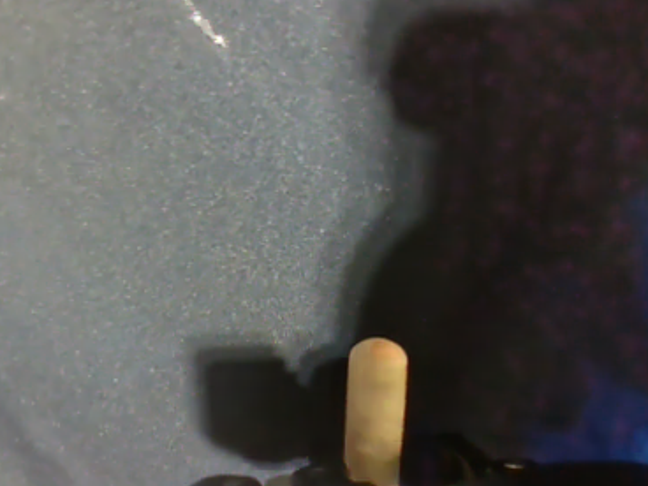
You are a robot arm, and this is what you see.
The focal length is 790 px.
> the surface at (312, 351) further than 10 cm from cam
yes
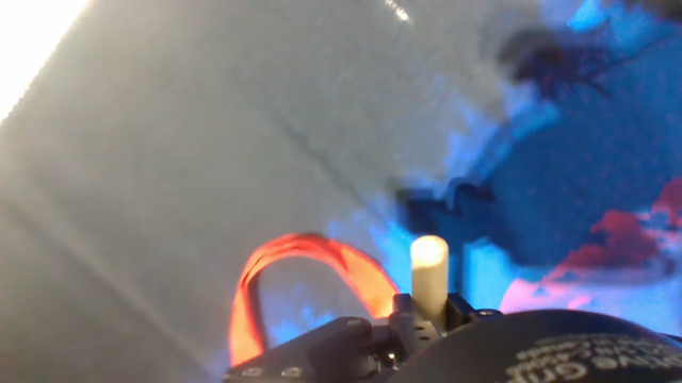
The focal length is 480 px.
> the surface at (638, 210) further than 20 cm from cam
yes
